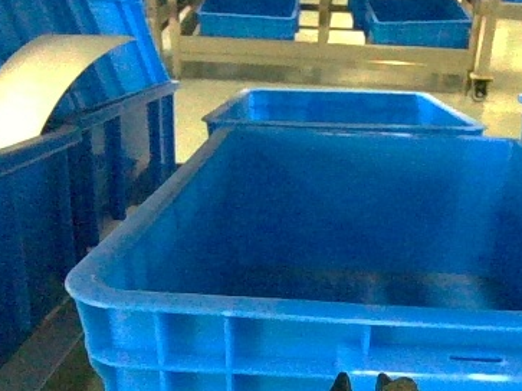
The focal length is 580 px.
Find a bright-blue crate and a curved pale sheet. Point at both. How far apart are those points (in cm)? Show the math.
Bright-blue crate: at (324, 109), depth ≈ 100.7 cm
Curved pale sheet: at (20, 98), depth ≈ 52.7 cm
Gap in the image plane ≈ 30.9 cm
Depth gap = 100.7 - 52.7 = 48.0 cm
Distance = √(gap in the image plane² + depth gap²) = √(30.9² + 48.0²) = 57.1 cm
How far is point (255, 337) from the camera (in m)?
0.22
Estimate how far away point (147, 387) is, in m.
0.23
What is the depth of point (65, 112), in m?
0.61
